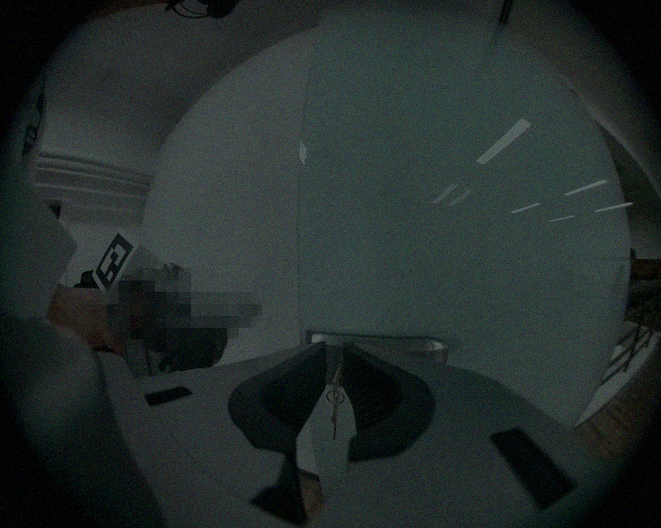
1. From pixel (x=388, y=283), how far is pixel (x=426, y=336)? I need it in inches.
3.3
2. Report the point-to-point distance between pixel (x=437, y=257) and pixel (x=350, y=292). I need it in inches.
4.4
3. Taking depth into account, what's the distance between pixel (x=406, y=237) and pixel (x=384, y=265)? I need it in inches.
1.6
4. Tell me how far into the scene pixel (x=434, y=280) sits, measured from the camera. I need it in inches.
6.5
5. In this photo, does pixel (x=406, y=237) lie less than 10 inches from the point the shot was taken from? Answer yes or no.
Yes
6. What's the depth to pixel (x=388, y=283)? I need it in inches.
6.9
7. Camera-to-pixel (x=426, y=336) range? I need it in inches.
6.5
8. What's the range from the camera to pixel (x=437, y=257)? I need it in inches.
6.5
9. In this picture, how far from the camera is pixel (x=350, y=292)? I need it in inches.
7.2
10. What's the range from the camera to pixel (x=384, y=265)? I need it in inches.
6.9
